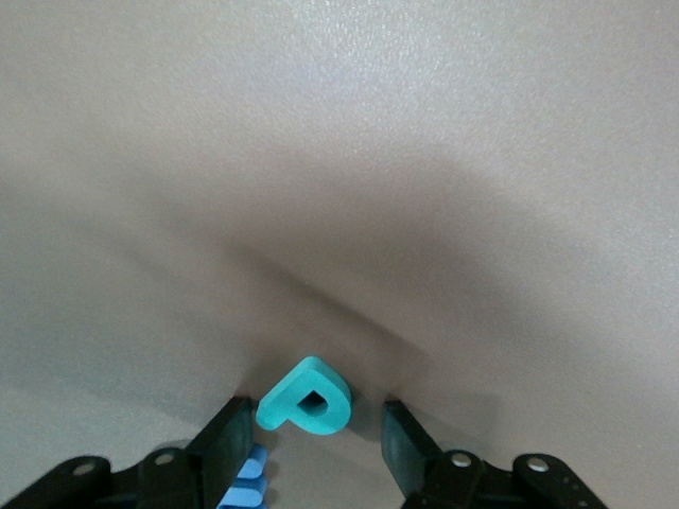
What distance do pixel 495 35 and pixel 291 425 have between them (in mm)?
143

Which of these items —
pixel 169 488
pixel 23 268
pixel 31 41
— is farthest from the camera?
pixel 23 268

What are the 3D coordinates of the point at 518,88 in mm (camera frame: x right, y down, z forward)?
(50, -48, 115)

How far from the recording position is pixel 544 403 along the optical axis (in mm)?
144

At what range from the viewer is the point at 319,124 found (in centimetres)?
12.0

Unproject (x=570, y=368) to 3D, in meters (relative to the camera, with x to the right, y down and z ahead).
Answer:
(0.078, 0.038, 0.140)

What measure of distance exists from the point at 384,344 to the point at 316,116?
77 millimetres

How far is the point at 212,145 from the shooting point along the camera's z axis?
0.405 ft

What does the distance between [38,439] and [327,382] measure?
0.389ft

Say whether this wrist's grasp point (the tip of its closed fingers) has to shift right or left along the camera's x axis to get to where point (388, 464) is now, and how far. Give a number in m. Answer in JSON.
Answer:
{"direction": "right", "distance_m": 0.026}

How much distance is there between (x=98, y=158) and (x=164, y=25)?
0.044 m

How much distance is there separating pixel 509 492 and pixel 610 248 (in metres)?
0.080

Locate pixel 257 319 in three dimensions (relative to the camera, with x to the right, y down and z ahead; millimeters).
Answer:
(-29, 21, 139)

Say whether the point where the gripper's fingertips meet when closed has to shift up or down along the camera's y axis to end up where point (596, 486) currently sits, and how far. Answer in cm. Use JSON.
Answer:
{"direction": "down", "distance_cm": 2.3}

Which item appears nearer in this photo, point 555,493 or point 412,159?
point 555,493

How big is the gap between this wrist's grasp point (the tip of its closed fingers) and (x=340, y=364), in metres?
0.035

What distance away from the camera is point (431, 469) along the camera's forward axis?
0.107 metres

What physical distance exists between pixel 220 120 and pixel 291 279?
0.053 m

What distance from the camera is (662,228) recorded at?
12.5cm

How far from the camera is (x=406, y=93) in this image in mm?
117

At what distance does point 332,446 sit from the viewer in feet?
0.503

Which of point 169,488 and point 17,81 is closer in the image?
point 169,488

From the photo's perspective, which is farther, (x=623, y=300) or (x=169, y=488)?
(x=623, y=300)

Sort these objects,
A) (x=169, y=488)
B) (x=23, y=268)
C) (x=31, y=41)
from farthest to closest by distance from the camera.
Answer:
(x=23, y=268)
(x=31, y=41)
(x=169, y=488)

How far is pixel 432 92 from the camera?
11.7 cm

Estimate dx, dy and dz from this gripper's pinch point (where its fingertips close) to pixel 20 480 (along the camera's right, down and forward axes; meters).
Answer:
(-0.119, 0.027, 0.000)

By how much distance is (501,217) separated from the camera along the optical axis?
126 mm
